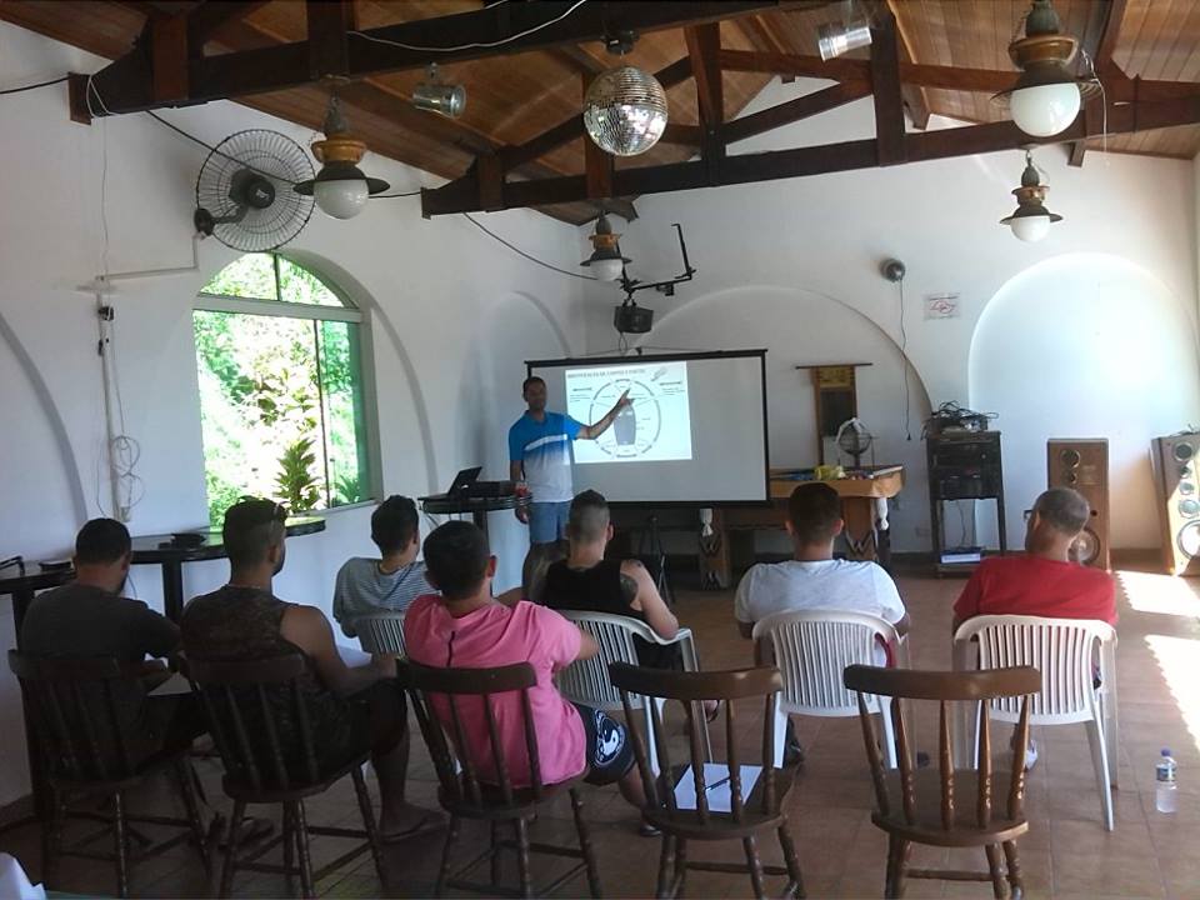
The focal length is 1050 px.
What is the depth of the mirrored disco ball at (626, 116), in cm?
353.7
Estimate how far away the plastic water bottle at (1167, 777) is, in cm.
330.9
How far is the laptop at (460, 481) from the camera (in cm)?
592.6
